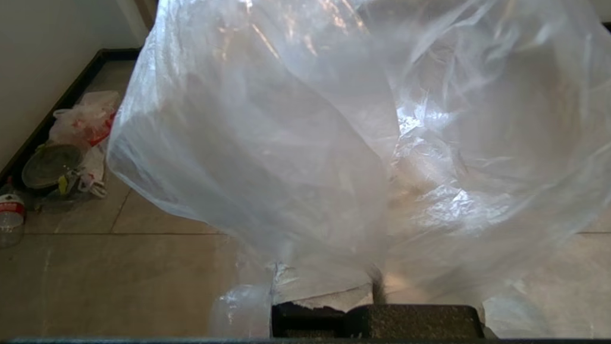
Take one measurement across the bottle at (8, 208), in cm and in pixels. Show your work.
Actual size ≈ 15.5 cm
Edge pixels: (3, 247), (12, 185)
Apparent size = sqrt((12 - 3)^2 + (247 - 185)^2) = 63 px
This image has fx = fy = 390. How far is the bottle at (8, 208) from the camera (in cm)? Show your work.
Depth = focal length * actual size / apparent size = 390 * 15.5 / 63 = 96.0 cm
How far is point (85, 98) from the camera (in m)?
1.138
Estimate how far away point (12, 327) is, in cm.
77.1
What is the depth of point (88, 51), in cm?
135.9
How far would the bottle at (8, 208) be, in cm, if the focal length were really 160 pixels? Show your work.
Depth = focal length * actual size / apparent size = 160 * 15.5 / 63 = 39.4 cm
